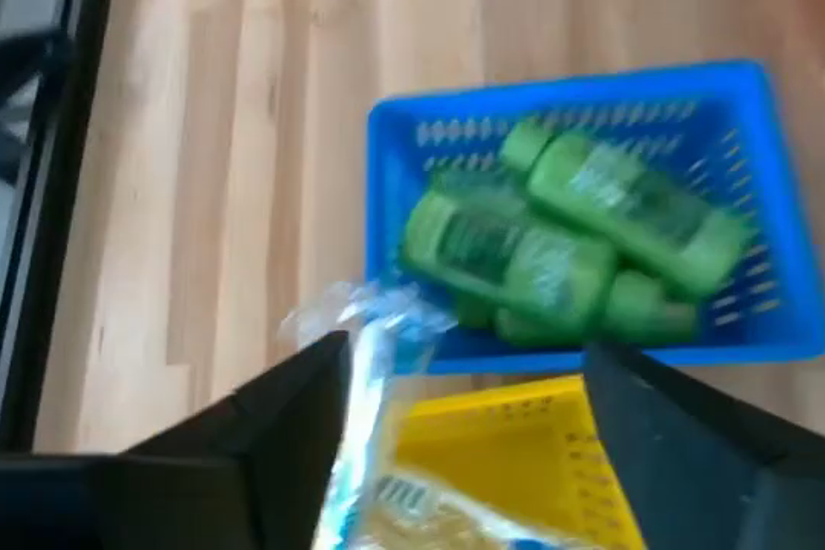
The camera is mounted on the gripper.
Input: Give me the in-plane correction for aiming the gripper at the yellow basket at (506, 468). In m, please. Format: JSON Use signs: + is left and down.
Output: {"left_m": -0.023, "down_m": 0.085}
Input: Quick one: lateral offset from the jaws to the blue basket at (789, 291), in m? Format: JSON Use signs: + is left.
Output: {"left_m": -0.109}
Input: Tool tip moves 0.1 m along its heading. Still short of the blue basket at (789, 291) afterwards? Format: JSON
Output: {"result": false}
